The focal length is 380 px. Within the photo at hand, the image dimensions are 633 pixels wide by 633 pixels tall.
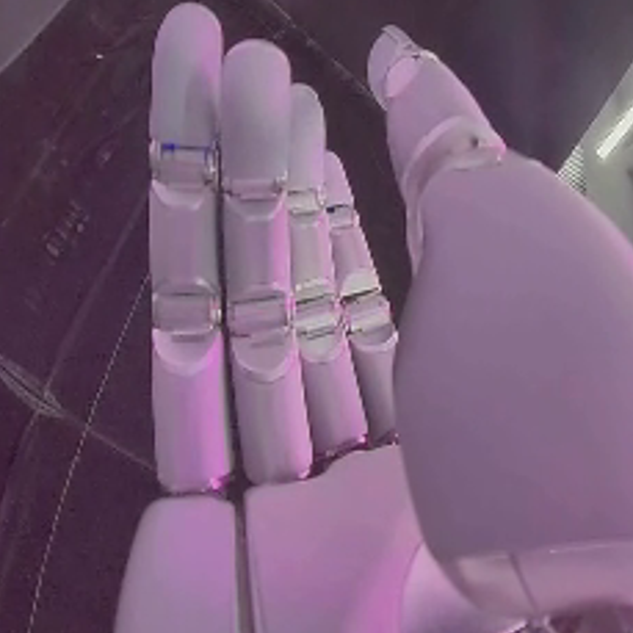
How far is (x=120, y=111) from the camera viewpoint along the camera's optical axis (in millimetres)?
725

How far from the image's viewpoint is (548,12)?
82.5 centimetres

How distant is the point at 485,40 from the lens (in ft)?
3.00

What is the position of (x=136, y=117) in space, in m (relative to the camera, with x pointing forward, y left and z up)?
(0.743, 0.408, 0.314)

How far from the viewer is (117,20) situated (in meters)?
0.70

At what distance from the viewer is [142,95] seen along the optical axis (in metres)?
0.75

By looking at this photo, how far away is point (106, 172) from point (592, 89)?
148.4cm

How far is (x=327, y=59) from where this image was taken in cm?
91.0

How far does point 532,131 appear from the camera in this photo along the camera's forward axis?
3.577ft

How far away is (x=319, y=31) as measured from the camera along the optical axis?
2.984ft

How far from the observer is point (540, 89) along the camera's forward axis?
0.99m

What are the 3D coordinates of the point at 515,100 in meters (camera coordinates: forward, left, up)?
(1.028, -0.647, 0.573)

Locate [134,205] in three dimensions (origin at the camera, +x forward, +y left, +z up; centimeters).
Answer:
(74.6, 38.7, 16.2)
